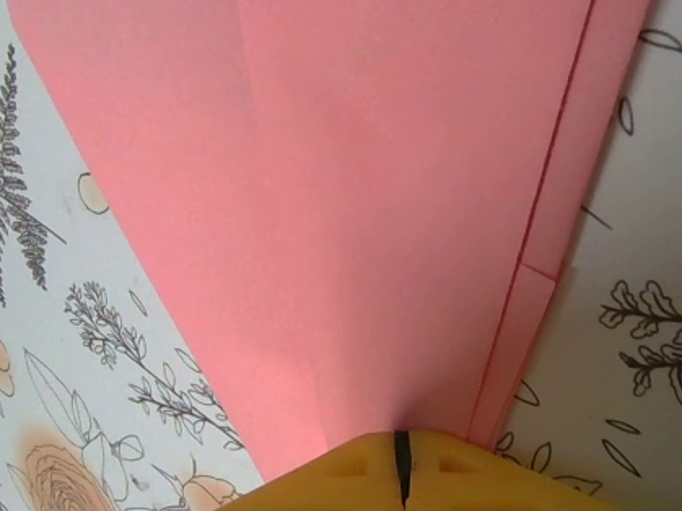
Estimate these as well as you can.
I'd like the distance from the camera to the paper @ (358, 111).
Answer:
Approx. 78mm
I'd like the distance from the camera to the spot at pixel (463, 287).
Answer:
Approx. 78mm
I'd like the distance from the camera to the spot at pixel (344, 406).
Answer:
Approx. 96mm
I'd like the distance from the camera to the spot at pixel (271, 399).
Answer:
Approx. 108mm
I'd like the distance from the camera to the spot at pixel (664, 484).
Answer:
Approx. 74mm
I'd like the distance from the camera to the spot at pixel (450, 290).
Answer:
Approx. 79mm
